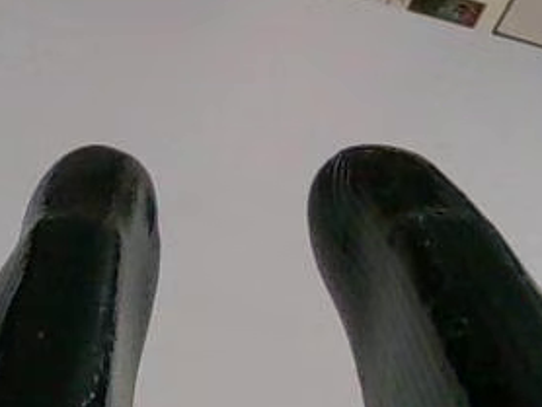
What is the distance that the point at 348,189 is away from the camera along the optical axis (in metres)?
0.098

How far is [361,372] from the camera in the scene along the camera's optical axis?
0.325 feet

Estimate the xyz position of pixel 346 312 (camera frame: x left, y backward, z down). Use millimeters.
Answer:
(-9, -102, 13)

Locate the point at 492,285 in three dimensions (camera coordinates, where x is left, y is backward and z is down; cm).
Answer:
(-1.9, -7.4, 0.7)

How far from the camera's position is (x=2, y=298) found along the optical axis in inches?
2.67

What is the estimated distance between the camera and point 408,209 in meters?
0.086

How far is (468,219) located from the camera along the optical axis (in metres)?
0.085

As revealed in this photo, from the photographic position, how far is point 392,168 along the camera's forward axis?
9.6cm

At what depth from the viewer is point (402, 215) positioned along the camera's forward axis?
8.5cm

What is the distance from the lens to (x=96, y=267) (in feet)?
0.233

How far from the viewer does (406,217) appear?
85mm

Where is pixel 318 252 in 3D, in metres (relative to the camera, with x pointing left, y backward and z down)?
(-0.006, -0.110, 0.007)
